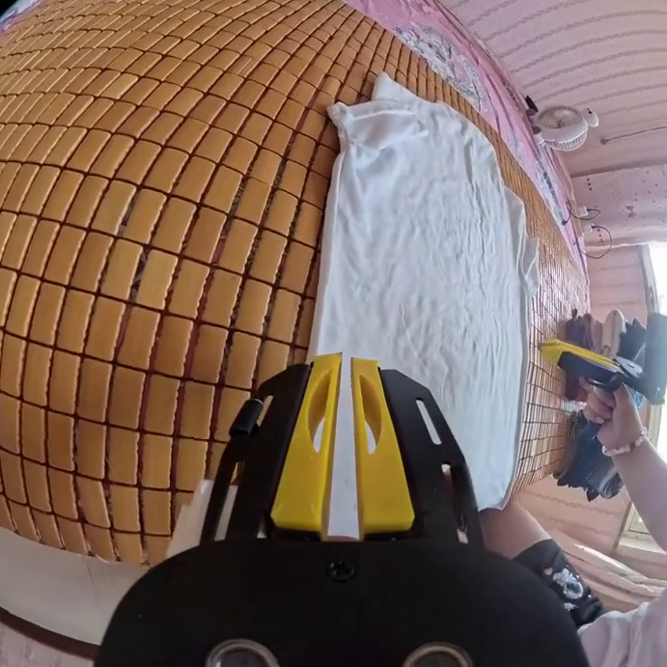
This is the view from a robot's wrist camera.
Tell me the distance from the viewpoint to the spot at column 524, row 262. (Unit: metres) 0.642 metres
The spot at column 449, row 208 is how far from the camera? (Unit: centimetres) 46.3 centimetres
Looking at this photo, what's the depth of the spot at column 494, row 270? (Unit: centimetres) 54.2 centimetres
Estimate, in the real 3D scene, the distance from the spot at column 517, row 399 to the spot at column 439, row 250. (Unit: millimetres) 448 millimetres
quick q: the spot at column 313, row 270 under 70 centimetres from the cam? yes
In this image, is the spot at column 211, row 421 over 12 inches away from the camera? no
